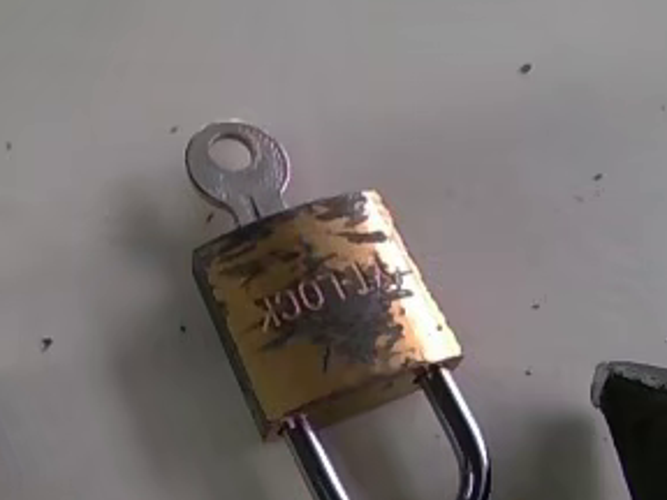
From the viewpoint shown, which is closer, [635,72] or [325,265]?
[325,265]

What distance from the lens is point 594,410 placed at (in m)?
0.112

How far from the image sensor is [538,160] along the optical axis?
0.424ft

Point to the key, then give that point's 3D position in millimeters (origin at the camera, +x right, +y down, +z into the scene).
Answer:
(237, 165), at (-12, -11, 118)

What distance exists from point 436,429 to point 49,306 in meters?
0.049

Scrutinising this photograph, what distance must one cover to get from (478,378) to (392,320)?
18mm

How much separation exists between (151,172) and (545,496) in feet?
0.207

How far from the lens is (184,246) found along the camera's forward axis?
0.115 m

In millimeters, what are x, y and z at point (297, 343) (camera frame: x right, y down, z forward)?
(-4, 10, 97)

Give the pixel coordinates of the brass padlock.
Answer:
[325, 304]

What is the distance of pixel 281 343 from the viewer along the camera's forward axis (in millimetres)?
97

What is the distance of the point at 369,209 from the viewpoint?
10.6cm

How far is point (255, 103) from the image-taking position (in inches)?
4.98

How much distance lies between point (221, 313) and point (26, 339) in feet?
0.085

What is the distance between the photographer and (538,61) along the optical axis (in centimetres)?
13.8

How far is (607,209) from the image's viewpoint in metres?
0.127

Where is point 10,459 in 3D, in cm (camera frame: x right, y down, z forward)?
(-3.7, 2.4, 9.9)
